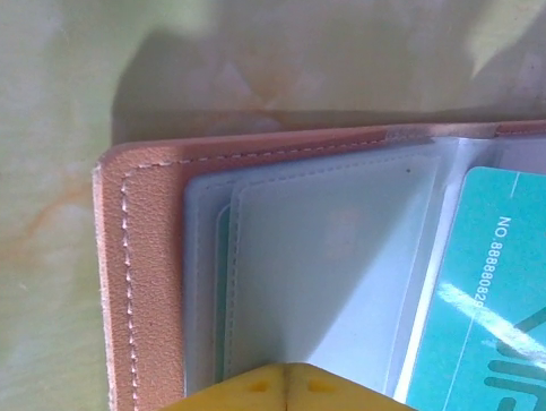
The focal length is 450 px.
<question>How far from the camera would you say the teal card at (508, 324) is? Report lengths in cm. Tell me briefly.</question>
<answer>Somewhere near 12.1 cm.</answer>
<question>nearer the camera? the spot at (26, 290) or the spot at (382, 335)
Answer in a sentence.</question>
<answer>The spot at (26, 290) is closer to the camera.</answer>
<question>Is the separation between the spot at (353, 356) and the camera under 20 cm?</question>
<answer>yes</answer>
<question>Does the spot at (459, 172) lie beyond 20 cm of the camera?</question>
<answer>no</answer>
